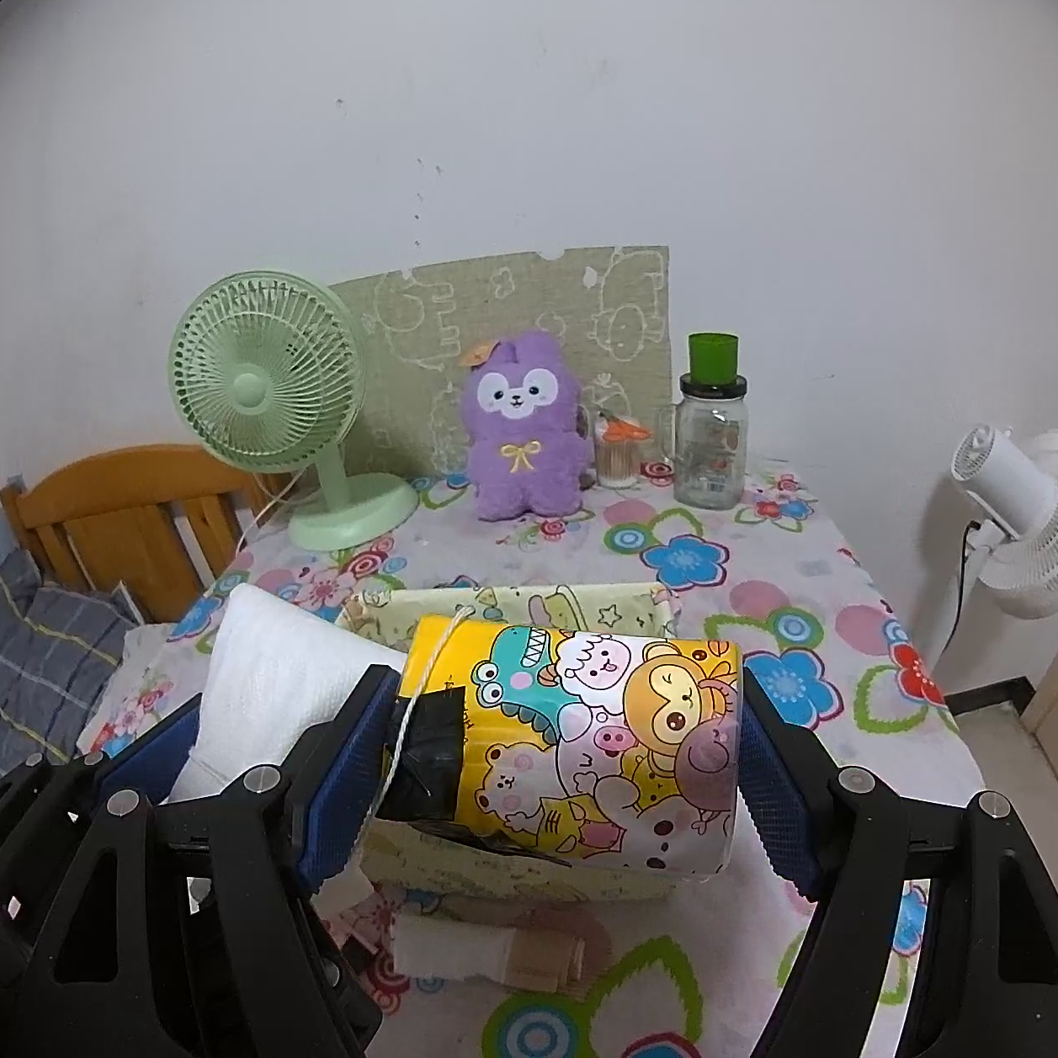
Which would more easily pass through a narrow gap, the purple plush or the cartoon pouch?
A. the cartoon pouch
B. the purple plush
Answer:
A
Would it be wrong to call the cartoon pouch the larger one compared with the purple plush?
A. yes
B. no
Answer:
A
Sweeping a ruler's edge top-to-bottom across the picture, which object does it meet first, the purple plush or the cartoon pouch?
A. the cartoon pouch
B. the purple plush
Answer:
B
